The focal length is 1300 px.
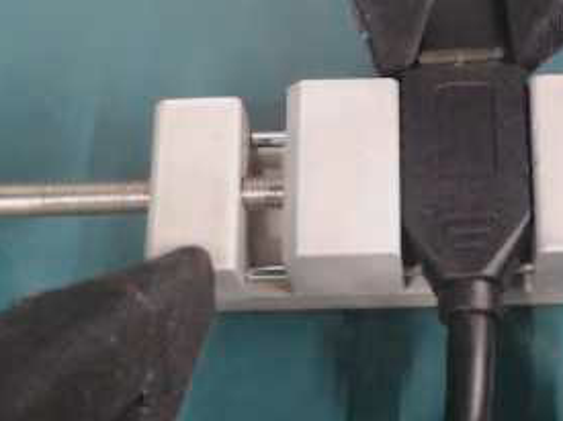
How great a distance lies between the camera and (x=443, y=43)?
0.570 feet

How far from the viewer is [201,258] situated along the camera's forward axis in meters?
0.163

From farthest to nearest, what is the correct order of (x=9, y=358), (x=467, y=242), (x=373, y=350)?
(x=373, y=350) → (x=467, y=242) → (x=9, y=358)

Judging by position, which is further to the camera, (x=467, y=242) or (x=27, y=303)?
(x=467, y=242)

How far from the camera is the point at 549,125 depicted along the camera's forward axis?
0.536ft

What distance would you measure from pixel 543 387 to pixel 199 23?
3.06 inches

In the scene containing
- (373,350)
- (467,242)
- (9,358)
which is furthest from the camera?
(373,350)

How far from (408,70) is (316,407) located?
4.8 centimetres

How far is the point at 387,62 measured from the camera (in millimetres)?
168

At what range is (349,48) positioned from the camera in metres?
0.200

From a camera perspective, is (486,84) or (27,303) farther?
(486,84)

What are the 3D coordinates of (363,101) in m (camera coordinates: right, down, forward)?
(0.011, -0.014, 0.168)

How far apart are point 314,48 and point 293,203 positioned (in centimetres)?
4.4

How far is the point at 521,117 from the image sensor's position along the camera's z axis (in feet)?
0.541

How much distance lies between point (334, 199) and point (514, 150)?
0.077 feet

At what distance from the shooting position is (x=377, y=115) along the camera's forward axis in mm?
167

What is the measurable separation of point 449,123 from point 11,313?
6.4 centimetres

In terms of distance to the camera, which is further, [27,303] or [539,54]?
[539,54]

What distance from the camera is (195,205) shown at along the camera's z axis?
0.562ft

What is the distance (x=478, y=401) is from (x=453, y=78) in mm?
42

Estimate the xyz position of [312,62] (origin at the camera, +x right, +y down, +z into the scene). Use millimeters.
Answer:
(5, -23, 200)

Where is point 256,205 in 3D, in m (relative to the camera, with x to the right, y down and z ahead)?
(-0.003, -0.001, 0.174)

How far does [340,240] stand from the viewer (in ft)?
0.530
